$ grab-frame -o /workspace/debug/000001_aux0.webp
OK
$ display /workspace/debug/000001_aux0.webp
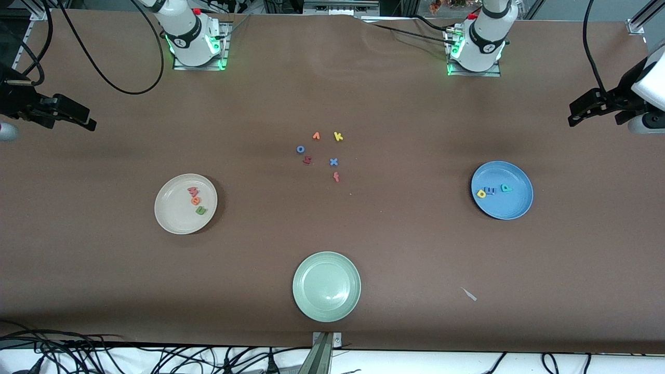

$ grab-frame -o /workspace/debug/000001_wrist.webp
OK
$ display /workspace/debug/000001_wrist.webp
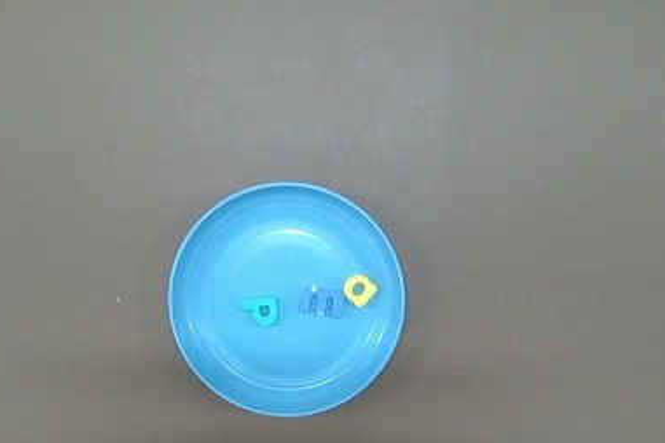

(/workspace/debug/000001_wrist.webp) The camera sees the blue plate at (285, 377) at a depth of 588 millimeters.
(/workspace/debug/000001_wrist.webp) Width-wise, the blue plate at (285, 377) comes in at 198 millimeters.
